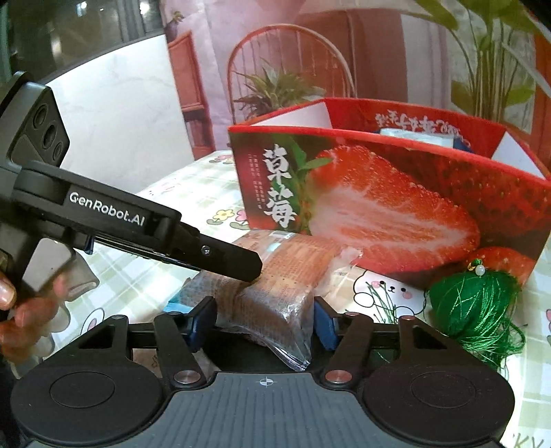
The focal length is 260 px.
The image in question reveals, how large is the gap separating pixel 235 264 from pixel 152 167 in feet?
3.697

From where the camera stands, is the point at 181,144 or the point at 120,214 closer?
the point at 120,214

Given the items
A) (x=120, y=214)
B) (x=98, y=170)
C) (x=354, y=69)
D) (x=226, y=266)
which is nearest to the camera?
(x=120, y=214)

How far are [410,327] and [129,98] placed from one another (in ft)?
4.010

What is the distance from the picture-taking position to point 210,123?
82.9 cm

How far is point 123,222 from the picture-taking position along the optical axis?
0.281 feet

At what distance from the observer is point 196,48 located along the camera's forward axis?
652mm

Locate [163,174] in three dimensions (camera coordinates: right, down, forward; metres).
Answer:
(-0.475, -0.308, 1.115)

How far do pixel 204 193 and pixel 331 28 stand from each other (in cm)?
43.3

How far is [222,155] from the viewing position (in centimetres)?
60.2

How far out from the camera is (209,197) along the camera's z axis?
1.353ft

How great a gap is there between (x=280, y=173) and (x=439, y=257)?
0.520 feet

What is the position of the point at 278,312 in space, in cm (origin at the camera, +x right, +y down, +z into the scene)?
(0.7, 3.6, 12.5)

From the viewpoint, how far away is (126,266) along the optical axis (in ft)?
0.980

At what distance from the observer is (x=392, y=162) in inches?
6.25

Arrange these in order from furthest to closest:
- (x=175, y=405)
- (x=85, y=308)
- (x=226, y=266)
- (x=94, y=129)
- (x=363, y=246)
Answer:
(x=94, y=129)
(x=85, y=308)
(x=363, y=246)
(x=226, y=266)
(x=175, y=405)

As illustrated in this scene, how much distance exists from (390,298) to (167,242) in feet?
0.616

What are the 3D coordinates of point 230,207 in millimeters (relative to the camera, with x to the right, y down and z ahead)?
(-49, -49, 375)

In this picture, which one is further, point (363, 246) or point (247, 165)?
point (247, 165)

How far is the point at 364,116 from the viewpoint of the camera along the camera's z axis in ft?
1.135

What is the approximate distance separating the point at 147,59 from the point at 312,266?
1.185m

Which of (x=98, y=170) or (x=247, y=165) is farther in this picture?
(x=98, y=170)

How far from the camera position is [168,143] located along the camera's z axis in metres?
1.059
